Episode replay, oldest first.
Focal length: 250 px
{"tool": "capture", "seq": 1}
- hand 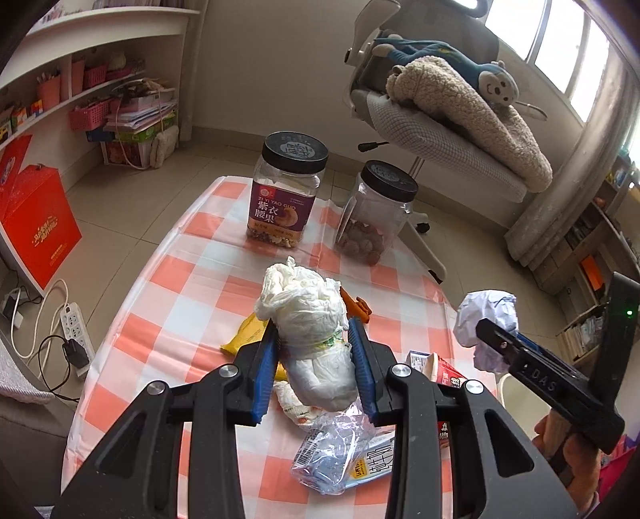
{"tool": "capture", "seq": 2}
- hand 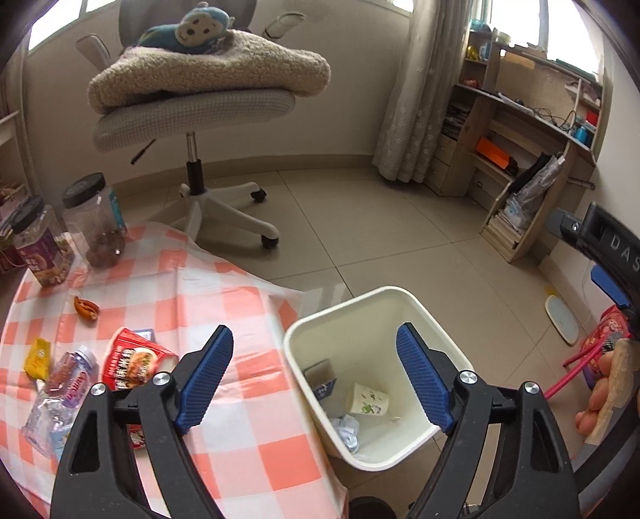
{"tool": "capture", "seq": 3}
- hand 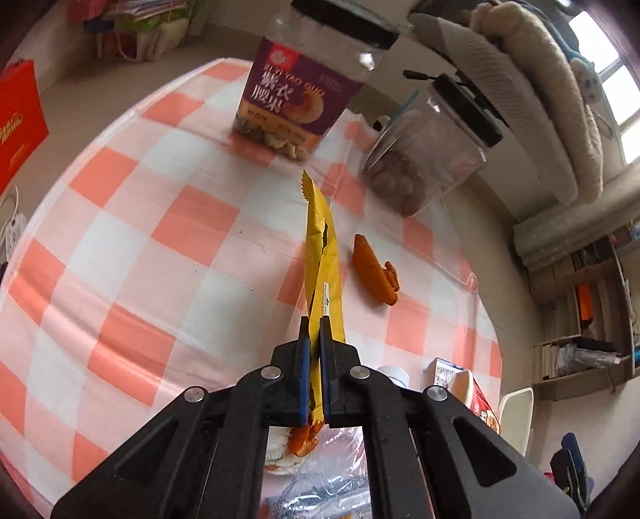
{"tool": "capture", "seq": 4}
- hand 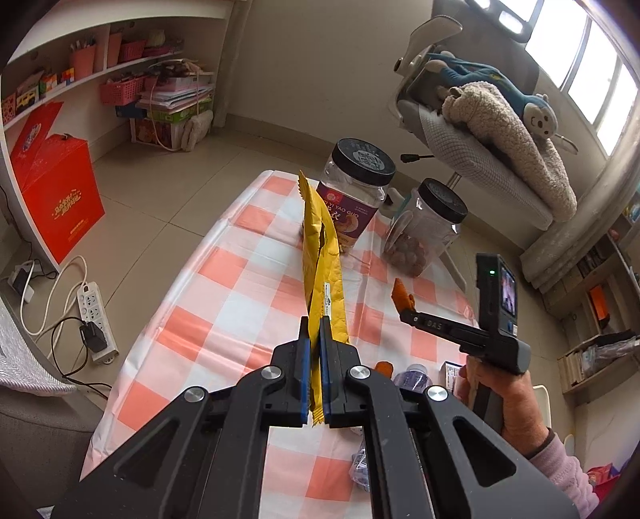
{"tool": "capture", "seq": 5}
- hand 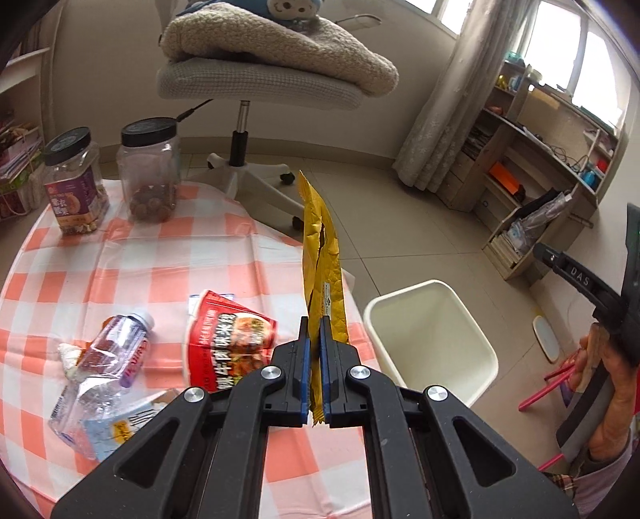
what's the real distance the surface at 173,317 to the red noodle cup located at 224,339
About 0.107 m

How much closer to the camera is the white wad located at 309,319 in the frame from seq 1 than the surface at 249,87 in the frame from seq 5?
0.241 m

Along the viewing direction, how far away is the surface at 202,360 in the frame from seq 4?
About 0.249 m

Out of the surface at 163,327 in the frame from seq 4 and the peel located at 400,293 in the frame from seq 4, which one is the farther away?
The peel located at 400,293 in the frame from seq 4

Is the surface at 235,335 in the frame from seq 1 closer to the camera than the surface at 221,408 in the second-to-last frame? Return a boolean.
False

